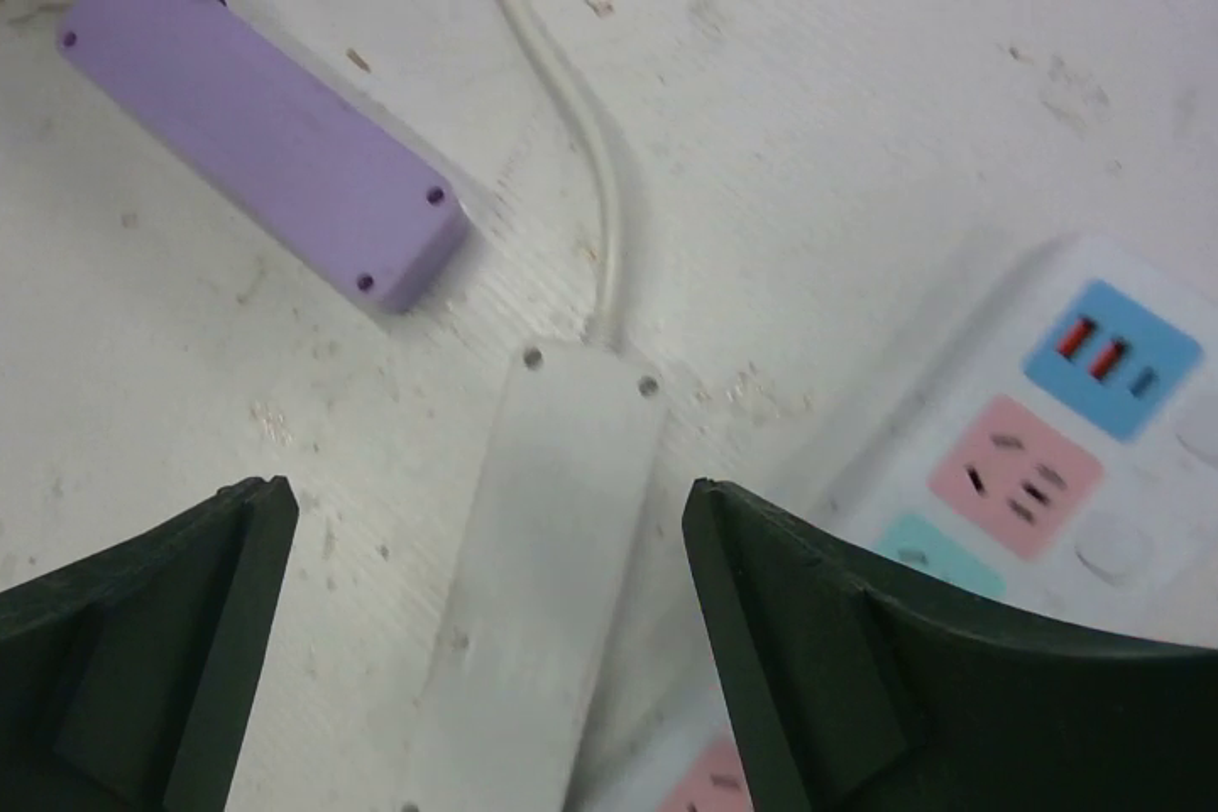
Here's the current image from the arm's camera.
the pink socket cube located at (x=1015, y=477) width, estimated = 3.4cm
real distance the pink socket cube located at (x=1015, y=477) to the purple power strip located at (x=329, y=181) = 22.5cm
